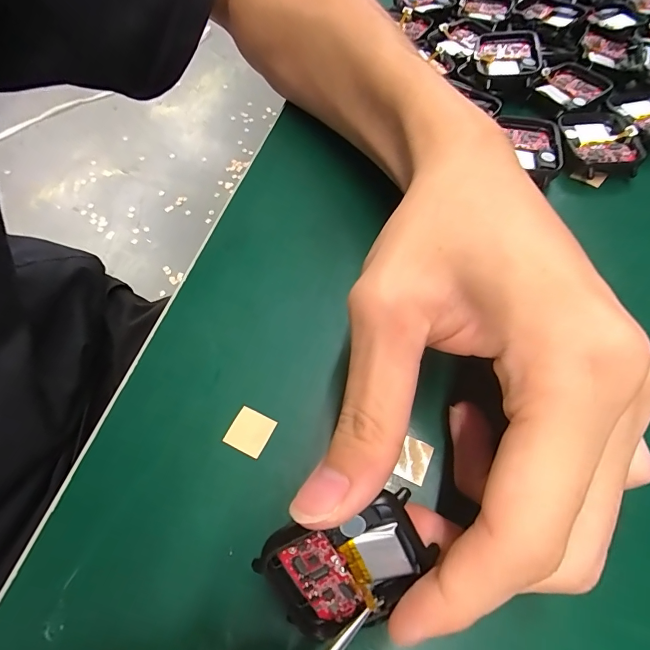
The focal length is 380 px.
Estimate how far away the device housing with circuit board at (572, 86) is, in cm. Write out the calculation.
Opposite edges: (541, 69), (597, 101)
Physical span ≈ 3.9 cm
Span in pixels = √((597 − 541)² + (101 − 69)²) = 64 px
Distance from the camera = focal length × physical span ÷ span in pixels = 380 × 3.9 ÷ 64 = 23.2 cm
